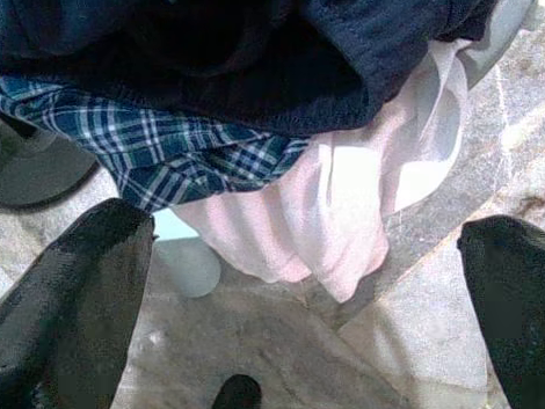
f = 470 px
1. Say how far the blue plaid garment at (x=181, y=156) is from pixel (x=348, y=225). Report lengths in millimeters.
About 83 mm
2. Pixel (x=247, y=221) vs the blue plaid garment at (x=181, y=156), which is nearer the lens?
The blue plaid garment at (x=181, y=156)
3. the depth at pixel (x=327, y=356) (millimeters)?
About 719 mm
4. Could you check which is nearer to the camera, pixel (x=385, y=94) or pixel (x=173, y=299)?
Pixel (x=385, y=94)
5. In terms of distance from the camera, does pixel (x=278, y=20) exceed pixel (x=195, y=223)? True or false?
False
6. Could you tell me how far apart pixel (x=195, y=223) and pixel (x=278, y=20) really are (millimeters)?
About 109 mm
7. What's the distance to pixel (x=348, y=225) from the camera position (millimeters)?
About 219 mm
